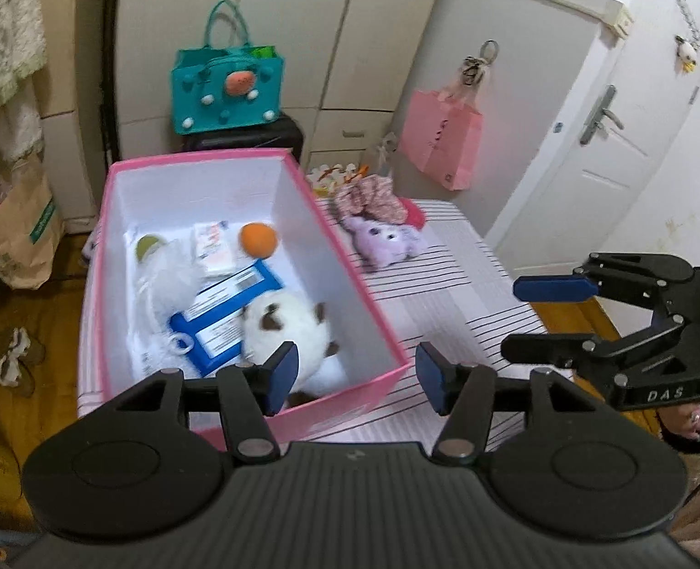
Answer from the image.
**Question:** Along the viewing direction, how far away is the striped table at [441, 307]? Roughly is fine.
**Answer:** 42 centimetres

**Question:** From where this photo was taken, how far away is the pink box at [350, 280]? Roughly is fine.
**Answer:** 28 centimetres

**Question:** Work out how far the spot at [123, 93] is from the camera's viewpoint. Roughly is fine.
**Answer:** 69 centimetres

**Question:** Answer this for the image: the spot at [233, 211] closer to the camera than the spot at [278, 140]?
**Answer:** yes

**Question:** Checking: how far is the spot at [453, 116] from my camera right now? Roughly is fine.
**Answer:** 91 centimetres

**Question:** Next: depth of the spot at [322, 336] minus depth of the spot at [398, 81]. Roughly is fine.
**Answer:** -86 centimetres

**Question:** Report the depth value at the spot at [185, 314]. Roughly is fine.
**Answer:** 30 centimetres

